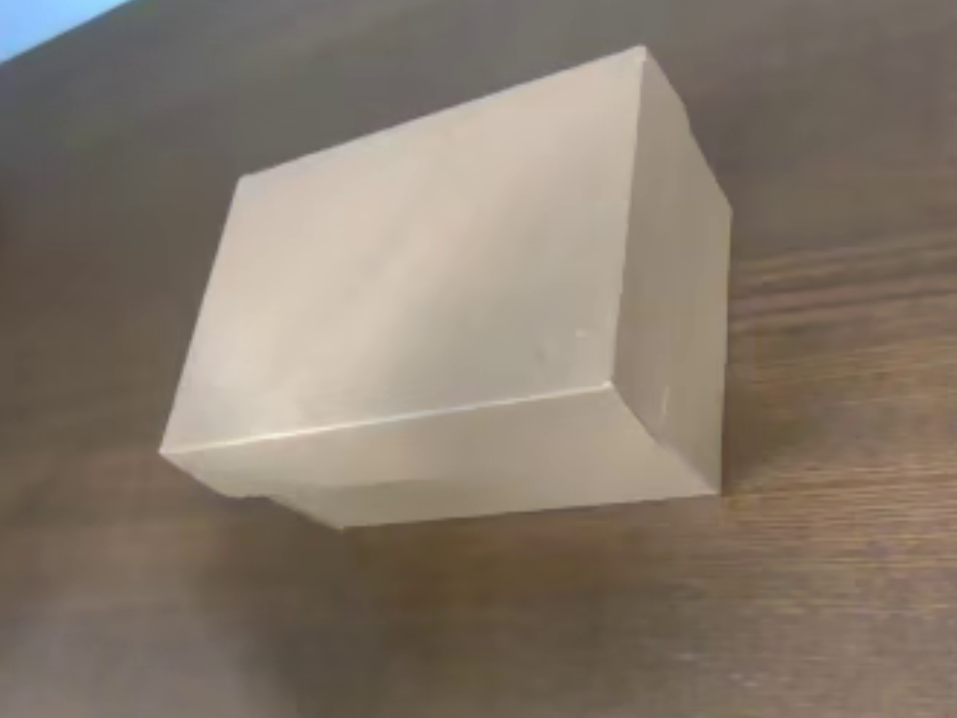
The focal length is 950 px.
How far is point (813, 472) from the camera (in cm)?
35.1
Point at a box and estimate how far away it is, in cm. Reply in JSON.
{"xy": [455, 364], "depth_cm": 30.9}
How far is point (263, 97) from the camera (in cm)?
62.5
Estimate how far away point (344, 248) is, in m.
0.36
